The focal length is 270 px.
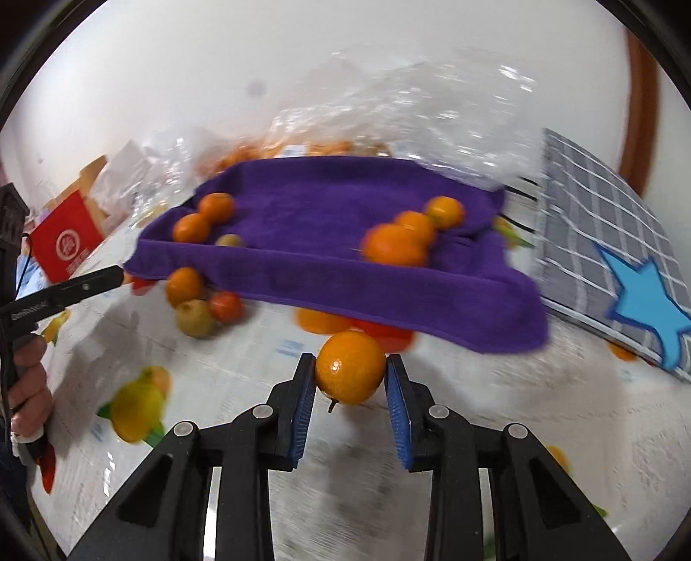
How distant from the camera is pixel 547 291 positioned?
0.498 ft

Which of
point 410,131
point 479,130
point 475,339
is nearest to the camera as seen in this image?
point 475,339

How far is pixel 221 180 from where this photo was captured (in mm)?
307

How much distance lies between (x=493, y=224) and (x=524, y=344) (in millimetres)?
103

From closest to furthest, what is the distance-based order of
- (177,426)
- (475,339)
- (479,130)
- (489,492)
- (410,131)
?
(177,426) → (489,492) → (475,339) → (479,130) → (410,131)

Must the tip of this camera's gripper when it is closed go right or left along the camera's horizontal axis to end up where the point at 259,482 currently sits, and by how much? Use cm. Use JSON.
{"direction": "left", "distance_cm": 2.3}

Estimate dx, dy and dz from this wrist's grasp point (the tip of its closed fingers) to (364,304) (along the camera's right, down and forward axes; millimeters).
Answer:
(8, -30, 36)

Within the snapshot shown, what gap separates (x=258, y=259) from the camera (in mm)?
169

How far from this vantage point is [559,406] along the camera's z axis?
4.41 inches

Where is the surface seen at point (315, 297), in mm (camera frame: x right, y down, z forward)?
(-23, 3, 175)

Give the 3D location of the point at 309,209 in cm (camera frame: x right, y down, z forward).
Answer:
(-4.4, -9.1, 27.5)

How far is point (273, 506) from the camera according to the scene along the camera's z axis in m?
0.093

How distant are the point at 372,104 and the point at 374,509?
474mm

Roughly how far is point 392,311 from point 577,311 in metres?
0.138

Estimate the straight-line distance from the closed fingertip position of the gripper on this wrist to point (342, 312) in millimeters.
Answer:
51

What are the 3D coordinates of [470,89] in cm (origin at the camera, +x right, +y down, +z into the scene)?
(14.3, -24.4, 22.2)

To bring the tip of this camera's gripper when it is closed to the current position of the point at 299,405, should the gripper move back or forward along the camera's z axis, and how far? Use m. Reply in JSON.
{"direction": "back", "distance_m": 0.046}

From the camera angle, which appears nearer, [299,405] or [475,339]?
[299,405]

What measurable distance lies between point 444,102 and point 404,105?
64mm

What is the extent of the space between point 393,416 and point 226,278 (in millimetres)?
157

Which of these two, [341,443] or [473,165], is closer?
[341,443]

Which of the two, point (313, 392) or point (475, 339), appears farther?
point (475, 339)

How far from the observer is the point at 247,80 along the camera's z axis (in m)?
0.385

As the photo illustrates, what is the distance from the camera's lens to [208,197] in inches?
10.03

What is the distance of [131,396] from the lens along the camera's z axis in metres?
0.130

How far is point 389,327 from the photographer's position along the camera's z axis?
168mm

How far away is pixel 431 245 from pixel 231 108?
53.9 centimetres
